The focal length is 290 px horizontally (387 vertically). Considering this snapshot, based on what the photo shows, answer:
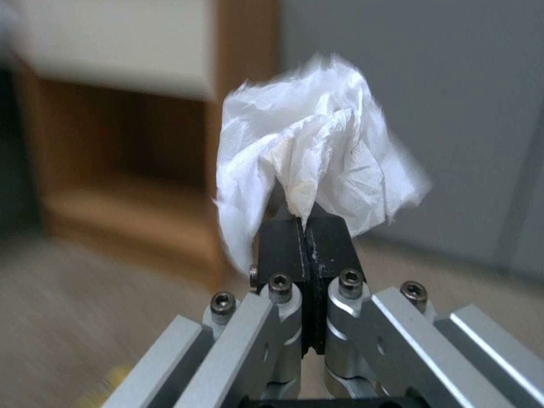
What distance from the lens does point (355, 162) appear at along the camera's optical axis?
0.14 m

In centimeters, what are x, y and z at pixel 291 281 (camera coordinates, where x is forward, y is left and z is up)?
(10.2, -0.7, -2.1)

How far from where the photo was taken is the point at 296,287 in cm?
10.0

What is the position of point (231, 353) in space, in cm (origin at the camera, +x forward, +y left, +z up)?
(6.9, 1.0, -2.7)

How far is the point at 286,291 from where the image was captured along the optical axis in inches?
3.71

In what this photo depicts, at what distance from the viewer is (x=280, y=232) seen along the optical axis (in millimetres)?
124

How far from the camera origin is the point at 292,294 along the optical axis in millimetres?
98

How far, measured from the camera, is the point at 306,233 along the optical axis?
4.98 inches

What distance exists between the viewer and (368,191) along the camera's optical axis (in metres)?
0.14

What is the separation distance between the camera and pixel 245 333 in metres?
0.07

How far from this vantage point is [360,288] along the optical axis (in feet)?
0.31

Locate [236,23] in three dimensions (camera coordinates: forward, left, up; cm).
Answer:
(37.7, 4.6, 17.7)
